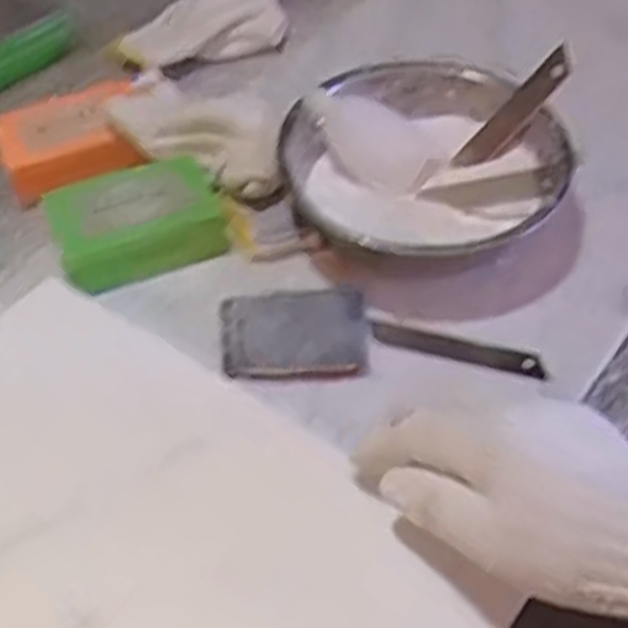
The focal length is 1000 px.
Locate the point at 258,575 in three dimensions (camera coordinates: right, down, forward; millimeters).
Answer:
(-24, 114, 433)

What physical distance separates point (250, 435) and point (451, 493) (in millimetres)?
120

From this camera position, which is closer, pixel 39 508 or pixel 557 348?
pixel 39 508

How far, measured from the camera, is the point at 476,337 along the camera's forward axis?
1.779 ft

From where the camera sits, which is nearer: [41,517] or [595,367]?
[41,517]

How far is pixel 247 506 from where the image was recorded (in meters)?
0.457

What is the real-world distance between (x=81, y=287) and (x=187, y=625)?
0.216 meters

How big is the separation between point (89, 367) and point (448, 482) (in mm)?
200

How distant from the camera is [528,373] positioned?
52.5cm

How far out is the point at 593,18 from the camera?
0.771m

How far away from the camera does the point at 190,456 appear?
18.76 inches

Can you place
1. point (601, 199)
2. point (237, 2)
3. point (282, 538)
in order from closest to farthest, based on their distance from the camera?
point (282, 538) < point (601, 199) < point (237, 2)

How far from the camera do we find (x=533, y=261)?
0.567 m

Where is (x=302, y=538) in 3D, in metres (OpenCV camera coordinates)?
(-0.005, 0.100, 0.443)

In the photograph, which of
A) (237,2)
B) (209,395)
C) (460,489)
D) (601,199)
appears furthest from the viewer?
(237,2)

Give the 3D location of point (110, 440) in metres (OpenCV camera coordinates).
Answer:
(-0.097, 0.060, 0.479)

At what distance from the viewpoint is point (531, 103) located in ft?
1.958

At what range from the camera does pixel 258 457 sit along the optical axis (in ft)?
1.556

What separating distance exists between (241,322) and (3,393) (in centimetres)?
12.9

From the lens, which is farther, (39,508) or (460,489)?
(39,508)

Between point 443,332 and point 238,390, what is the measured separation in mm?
118

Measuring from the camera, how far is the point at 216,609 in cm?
42.3

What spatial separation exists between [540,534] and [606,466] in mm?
39
